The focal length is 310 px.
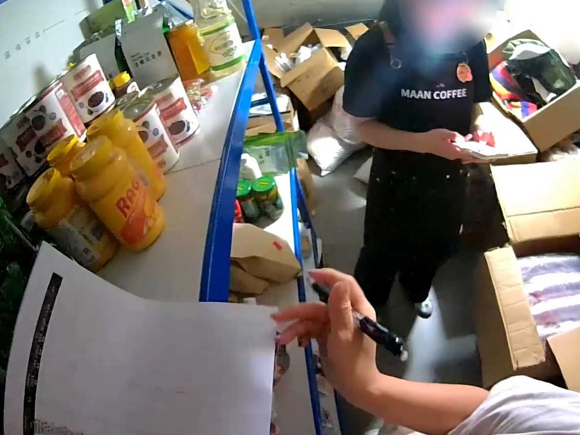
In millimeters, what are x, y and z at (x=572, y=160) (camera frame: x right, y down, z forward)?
(1198, -250, 916)

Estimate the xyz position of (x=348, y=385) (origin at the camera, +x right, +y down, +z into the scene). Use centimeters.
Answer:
(4.7, 15.3, 25.0)

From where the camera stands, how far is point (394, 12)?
586 millimetres

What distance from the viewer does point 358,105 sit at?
29.94 inches

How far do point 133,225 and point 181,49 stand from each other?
542 millimetres

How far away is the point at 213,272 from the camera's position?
0.351 m

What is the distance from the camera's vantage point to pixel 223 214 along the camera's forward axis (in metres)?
0.425

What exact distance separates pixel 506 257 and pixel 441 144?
0.537 metres

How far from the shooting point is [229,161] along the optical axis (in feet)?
1.580

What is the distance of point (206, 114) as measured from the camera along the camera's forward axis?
2.016 feet

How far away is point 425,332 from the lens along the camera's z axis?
136.1 cm

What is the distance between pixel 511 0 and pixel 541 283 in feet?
5.990

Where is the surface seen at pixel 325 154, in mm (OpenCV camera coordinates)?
(249, -454, 2203)

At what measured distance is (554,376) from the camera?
0.510 metres

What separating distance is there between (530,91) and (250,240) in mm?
1497

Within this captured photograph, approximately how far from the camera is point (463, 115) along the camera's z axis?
0.696 meters
